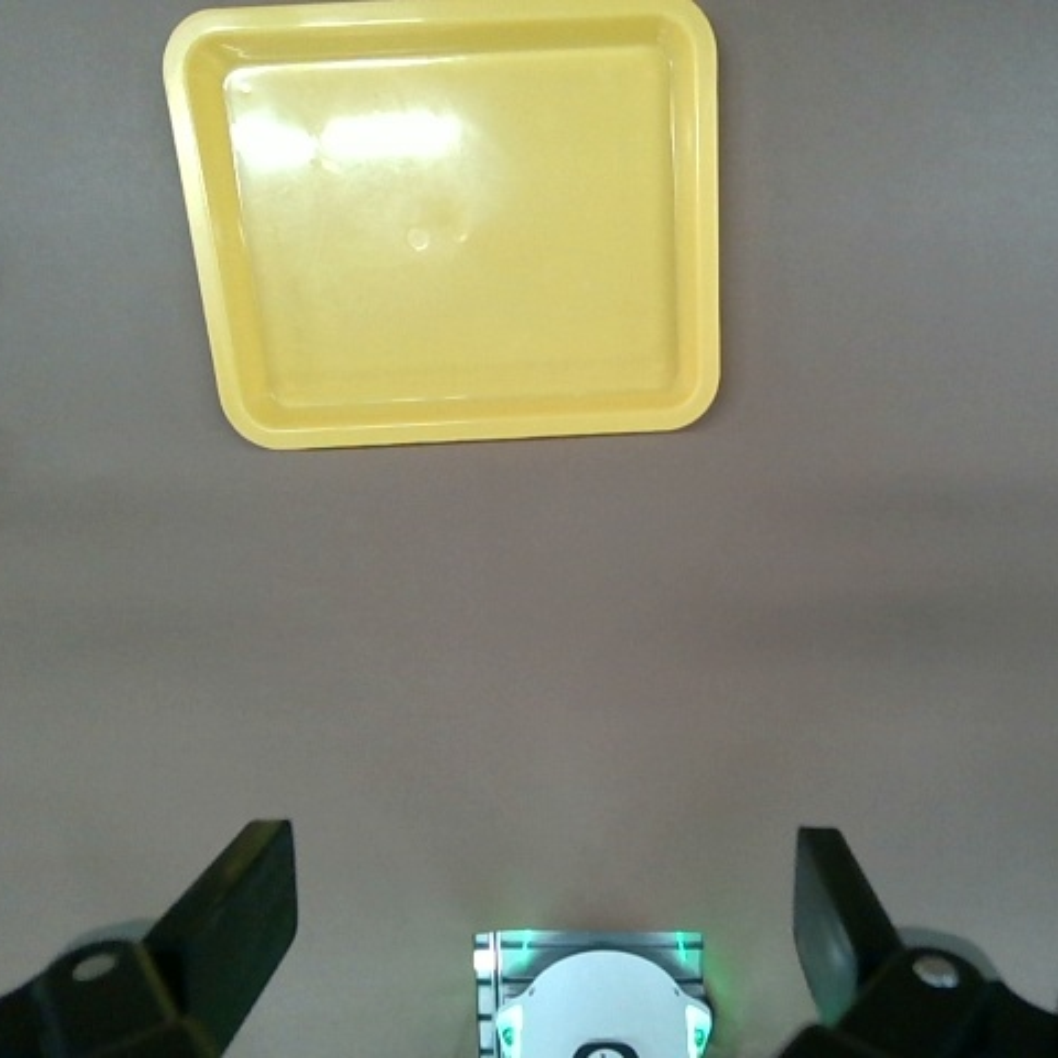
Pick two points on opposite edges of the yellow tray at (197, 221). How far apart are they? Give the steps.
Physical size ≈ 33.7 cm
Opposite edges: (189, 233), (720, 205)
Size in the image = √((720 − 189)² + (233 − 205)²) = 532 px
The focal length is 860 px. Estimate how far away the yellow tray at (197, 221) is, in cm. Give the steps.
Distance = focal length × physical size ÷ size in the image = 860 × 33.7 ÷ 532 = 54.5 cm
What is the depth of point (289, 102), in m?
0.539
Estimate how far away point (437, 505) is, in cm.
61.5
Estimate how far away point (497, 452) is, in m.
0.604
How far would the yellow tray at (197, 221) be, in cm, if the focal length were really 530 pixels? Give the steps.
Distance = focal length × physical size ÷ size in the image = 530 × 33.7 ÷ 532 = 33.6 cm
